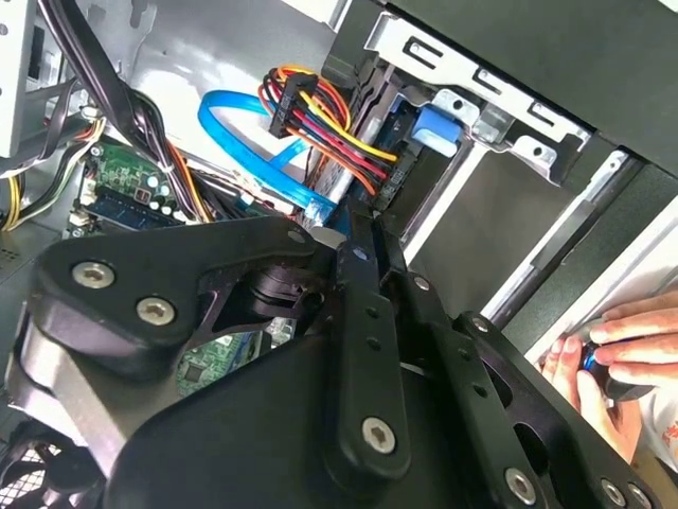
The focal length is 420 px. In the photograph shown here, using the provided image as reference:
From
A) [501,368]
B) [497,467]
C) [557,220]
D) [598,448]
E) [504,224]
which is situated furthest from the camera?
[504,224]

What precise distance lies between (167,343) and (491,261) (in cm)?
17.8

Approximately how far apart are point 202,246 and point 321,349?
0.033 meters

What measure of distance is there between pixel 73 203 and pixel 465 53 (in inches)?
11.05

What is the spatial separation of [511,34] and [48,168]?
0.324 metres

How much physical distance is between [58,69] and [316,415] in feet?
0.958

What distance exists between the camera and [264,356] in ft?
0.253

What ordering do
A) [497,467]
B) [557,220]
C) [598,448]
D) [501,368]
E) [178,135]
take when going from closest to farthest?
[497,467], [598,448], [501,368], [557,220], [178,135]

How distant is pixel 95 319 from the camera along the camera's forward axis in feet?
0.204

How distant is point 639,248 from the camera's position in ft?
1.174

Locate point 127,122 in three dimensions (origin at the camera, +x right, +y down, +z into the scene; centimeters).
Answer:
(-10.2, -6.4, 20.4)

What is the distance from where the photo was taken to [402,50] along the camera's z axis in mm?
127

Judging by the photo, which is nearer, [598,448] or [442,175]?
[598,448]

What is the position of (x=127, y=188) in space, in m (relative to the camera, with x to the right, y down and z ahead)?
(-0.154, -0.047, 0.307)

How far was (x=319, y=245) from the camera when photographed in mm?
119

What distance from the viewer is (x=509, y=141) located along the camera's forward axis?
153mm

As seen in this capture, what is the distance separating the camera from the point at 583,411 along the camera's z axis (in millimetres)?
375

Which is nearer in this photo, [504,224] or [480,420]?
[480,420]

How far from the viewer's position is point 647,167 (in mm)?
141

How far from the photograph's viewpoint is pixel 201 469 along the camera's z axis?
0.054m

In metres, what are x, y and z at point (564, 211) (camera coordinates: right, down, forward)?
(0.087, -0.016, 0.160)

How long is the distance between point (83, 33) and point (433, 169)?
0.146m

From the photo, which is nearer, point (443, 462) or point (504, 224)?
point (443, 462)
